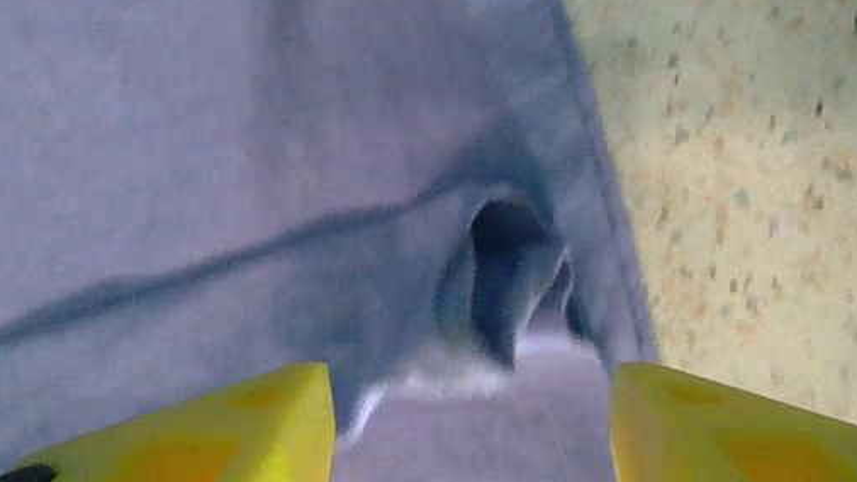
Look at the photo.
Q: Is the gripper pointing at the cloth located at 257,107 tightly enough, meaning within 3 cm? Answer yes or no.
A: No
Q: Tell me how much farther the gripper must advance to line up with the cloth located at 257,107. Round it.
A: Close to 7 cm.
